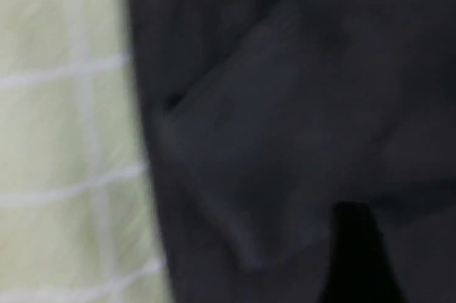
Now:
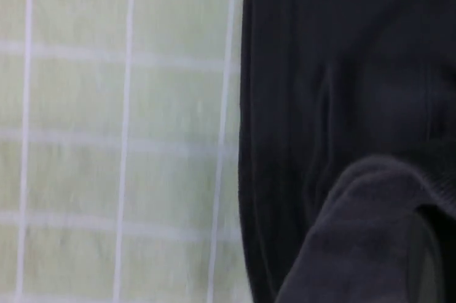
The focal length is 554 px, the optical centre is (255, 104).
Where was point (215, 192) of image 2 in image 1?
[78, 128]
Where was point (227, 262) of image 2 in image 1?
[121, 213]
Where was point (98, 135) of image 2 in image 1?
out of view
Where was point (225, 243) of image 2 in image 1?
[111, 191]
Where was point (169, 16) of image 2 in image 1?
out of view
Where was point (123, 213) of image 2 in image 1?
out of view
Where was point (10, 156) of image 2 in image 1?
out of view
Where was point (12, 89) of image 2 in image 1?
out of view
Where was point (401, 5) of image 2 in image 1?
out of view
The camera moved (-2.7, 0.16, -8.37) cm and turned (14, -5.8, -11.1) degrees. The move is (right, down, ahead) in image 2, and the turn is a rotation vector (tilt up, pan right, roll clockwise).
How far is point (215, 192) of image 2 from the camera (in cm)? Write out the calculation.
Same point in image 1: (78, 128)
Lens distortion: small
Without the rotation = (78, 128) rotated by (-14, 5.8, 11.1) degrees = (119, 234)
Disparity in x = 119 − 215 = -96 px
Pixels from centre = 119 − 255 = -136 px
Depth = (focal length × move right − pixels from centre × move ahead) / disparity = (554 × (-2.7) − (-136) × (-8.37)) / (-96) = (-1495.8 − 1138.32) / (-96) = -2634.12 / (-96) = 27.4 cm
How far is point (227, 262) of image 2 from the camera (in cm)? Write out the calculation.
Same point in image 1: (121, 213)
Lens distortion: small
Without the rotation = (121, 213) rotated by (-14, 5.8, 11.1) degrees = (138, 334)
Disparity in x = 138 − 227 = -89 px
Pixels from centre = 138 − 255 = -117 px
Depth = (focal length × move right − pixels from centre × move ahead) / disparity = (554 × (-2.7) − (-117) × (-8.37)) / (-89) = (-1495.8 − 979.29) / (-89) = -2475.09 / (-89) = 27.8 cm
